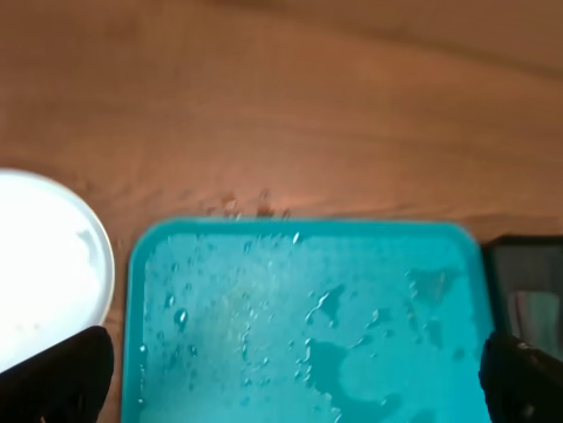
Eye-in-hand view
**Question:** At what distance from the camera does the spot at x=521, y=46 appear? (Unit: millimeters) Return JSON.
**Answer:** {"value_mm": 623}

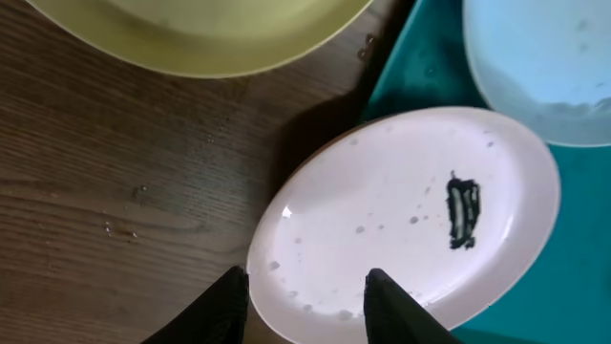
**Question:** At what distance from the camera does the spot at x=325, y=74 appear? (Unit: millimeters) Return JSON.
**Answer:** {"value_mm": 163}

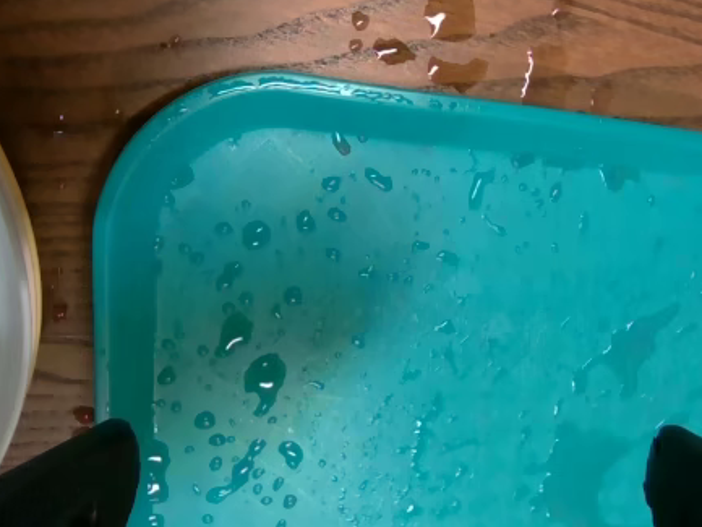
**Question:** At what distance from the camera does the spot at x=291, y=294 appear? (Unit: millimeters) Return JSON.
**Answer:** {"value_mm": 171}

